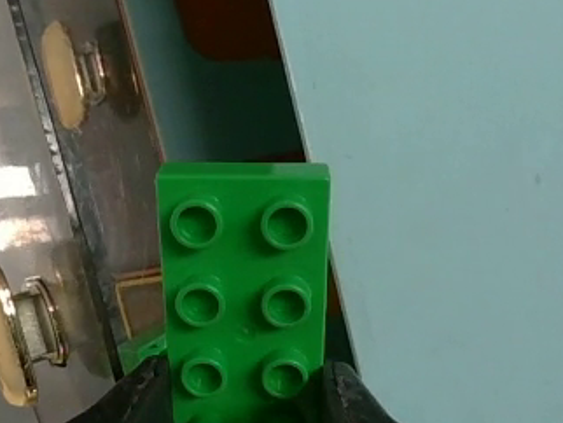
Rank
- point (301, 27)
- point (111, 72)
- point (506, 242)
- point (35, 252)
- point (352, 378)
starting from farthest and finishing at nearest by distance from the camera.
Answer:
point (111, 72)
point (506, 242)
point (301, 27)
point (35, 252)
point (352, 378)

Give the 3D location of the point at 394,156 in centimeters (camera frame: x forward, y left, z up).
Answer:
(21.8, -3.5, 1.7)

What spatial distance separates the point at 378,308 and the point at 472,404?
0.179 feet

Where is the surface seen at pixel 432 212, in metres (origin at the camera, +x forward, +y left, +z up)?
(0.225, -0.049, -0.001)

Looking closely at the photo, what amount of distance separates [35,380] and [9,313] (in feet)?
0.064

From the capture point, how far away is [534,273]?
25.6 centimetres

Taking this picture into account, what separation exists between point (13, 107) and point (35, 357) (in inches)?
2.38

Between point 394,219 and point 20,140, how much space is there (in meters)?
0.110

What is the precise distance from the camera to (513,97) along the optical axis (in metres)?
0.262

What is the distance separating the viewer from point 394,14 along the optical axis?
227 mm

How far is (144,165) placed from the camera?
0.264m

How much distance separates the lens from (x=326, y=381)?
0.413 ft

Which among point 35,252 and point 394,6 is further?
point 394,6

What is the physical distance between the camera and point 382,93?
218 millimetres

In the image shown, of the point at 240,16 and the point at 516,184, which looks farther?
the point at 240,16

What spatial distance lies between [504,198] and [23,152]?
0.541ft

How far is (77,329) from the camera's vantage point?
170 millimetres

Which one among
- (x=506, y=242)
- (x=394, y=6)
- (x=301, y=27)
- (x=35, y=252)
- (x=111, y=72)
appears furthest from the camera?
(x=111, y=72)

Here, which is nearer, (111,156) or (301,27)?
(301,27)

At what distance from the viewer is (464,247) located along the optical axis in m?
0.233

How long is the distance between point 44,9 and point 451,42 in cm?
17.1

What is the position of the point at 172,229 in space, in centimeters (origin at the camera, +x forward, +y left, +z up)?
(12.7, 2.0, -0.4)

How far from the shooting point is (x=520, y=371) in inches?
9.57
